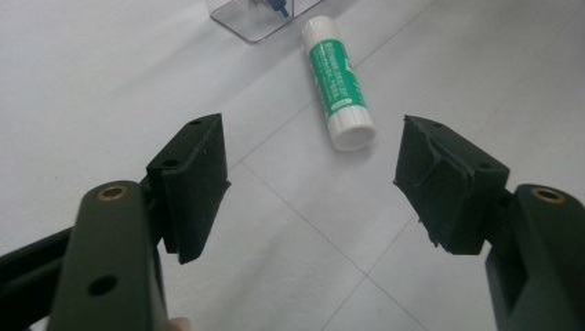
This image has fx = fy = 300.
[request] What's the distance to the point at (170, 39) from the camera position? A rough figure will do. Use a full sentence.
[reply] The camera is separated from the point at (170, 39) by 234 mm.
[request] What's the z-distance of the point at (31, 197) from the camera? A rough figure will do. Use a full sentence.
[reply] From the lens, the point at (31, 197) is about 167 mm away.
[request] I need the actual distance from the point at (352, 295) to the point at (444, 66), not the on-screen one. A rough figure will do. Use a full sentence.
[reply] The real-world distance between the point at (352, 295) and the point at (444, 66) is approximately 172 mm.
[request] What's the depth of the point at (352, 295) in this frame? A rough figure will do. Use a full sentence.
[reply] Relative to the camera, the point at (352, 295) sits at a depth of 140 mm.
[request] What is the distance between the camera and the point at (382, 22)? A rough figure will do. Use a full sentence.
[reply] From the lens, the point at (382, 22) is about 239 mm away.
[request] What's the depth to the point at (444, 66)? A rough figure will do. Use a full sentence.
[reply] From the viewpoint of this photo, the point at (444, 66) is 214 mm away.
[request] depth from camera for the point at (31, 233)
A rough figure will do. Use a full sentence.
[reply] The estimated depth of the point at (31, 233) from the camera is 157 mm.
